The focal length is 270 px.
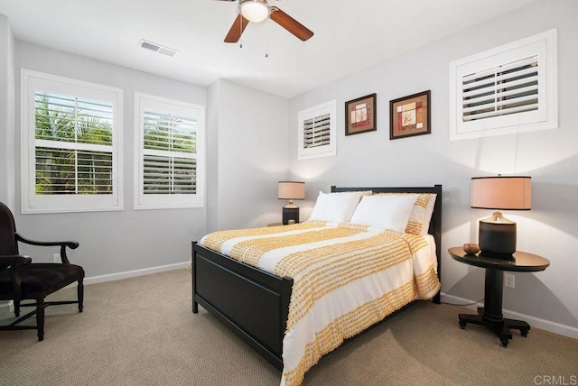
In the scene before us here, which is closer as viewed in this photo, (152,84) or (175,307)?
(175,307)

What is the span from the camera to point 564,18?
7.34 feet

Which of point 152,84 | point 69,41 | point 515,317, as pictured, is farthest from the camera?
point 152,84

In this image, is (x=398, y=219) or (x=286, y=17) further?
(x=398, y=219)

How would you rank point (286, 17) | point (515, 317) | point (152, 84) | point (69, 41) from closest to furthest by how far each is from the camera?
point (286, 17) < point (515, 317) < point (69, 41) < point (152, 84)

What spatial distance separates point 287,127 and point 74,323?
3959mm

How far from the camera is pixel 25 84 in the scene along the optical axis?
3.03m

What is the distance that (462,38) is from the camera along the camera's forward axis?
282cm

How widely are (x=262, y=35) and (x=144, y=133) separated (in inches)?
84.5

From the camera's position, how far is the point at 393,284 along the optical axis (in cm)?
220

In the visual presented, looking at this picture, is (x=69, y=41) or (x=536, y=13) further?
(x=69, y=41)

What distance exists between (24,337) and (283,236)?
2.21m

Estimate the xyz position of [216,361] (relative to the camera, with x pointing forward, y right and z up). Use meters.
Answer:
(1.88, -0.50, -1.17)

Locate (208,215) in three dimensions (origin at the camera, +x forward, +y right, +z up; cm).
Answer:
(441, -131, -36)

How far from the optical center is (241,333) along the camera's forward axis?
1.98 metres

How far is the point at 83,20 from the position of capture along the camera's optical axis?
8.82ft

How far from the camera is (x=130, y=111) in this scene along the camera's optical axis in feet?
12.1

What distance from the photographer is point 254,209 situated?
177 inches

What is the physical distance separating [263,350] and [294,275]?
602 millimetres

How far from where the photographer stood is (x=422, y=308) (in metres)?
2.72

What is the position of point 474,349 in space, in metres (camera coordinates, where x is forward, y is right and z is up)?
(2.02, 1.38, -1.17)

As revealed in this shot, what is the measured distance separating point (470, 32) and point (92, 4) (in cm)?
365

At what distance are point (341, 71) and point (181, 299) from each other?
11.7 ft
